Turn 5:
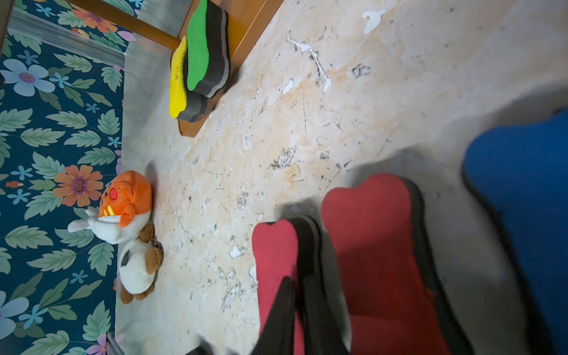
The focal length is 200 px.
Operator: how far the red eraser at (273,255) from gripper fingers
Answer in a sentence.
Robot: That's about 1.7 cm.
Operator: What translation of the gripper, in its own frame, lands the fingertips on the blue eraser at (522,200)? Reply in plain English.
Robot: To get to the blue eraser at (522,200): 5.8 cm to the right, 6.0 cm up and 2.0 cm back.
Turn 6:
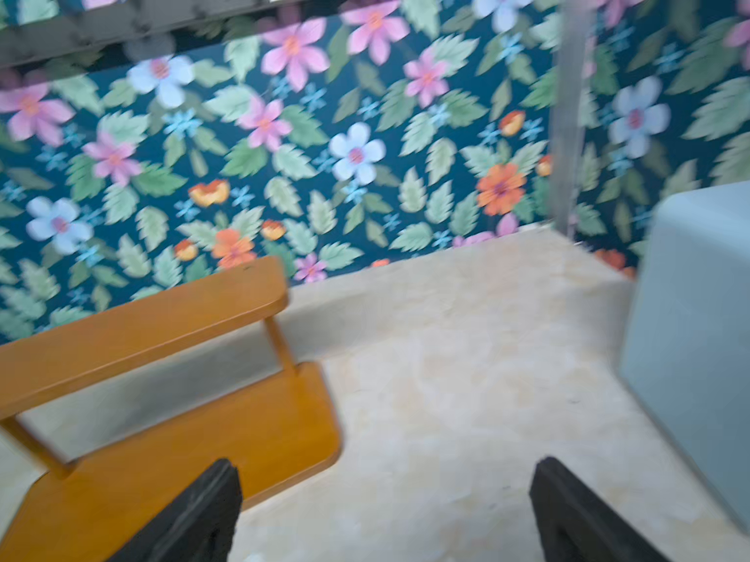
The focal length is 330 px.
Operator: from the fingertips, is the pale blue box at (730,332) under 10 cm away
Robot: no
